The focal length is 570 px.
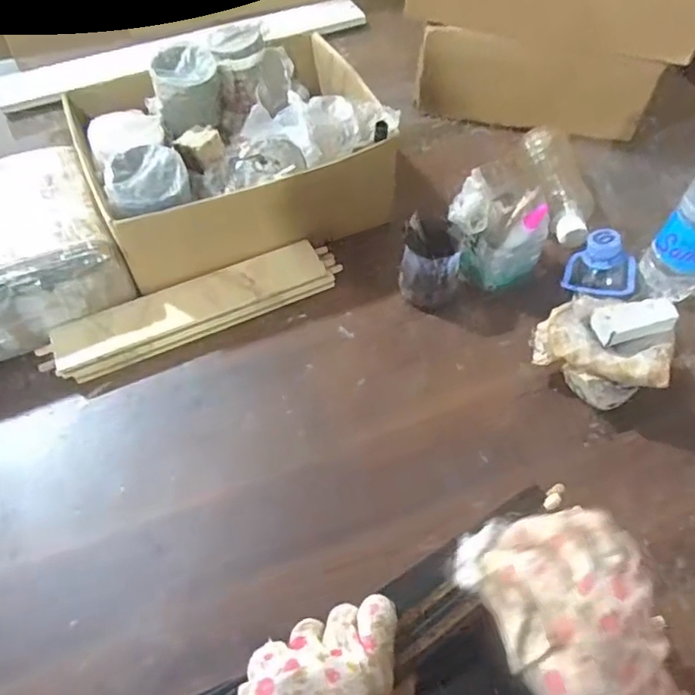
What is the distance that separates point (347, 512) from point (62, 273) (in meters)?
0.346

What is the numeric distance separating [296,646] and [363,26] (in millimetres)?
925

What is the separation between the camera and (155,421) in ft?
1.810

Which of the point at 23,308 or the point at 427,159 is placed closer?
the point at 23,308

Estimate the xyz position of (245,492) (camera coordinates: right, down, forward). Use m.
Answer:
(-0.095, 0.135, 0.533)

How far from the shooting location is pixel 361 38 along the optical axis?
0.922 metres

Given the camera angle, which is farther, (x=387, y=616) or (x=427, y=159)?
(x=427, y=159)

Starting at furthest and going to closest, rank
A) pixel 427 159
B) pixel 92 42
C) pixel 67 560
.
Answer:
1. pixel 92 42
2. pixel 427 159
3. pixel 67 560

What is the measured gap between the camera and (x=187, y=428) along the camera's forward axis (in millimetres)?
550

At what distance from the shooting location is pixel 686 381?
58.7 centimetres

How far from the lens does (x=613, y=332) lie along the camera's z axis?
0.503m

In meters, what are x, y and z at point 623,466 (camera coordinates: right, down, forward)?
(0.248, 0.107, 0.513)

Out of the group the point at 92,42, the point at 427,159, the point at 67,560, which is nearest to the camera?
the point at 67,560

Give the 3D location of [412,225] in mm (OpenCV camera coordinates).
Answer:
(68, -126, 591)

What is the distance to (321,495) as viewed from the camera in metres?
0.537

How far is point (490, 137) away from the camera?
2.583 ft

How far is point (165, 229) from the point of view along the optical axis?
57.1 cm

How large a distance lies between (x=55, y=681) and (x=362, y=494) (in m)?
0.278

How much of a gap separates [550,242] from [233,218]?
36.7 centimetres

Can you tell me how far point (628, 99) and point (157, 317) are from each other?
65.6cm

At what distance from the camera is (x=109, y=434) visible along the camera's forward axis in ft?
1.773

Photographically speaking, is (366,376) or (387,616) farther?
(366,376)

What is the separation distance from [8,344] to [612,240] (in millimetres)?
606
